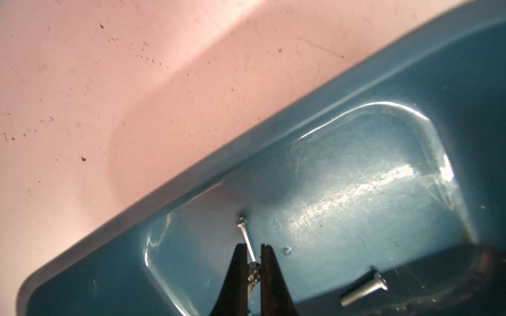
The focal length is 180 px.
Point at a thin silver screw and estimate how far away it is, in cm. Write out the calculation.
Location: (376, 283)
Opposite edges: (341, 297), (384, 279)
Apparent size = sqrt((384 - 341)^2 + (297 - 279)^2) = 47 px
Actual size ≈ 3.2 cm
Depth = focal length * actual size / apparent size = 180 * 3.2 / 47 = 12.3 cm
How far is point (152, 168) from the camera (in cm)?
13.0
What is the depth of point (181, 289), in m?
0.154
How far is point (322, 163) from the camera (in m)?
0.110
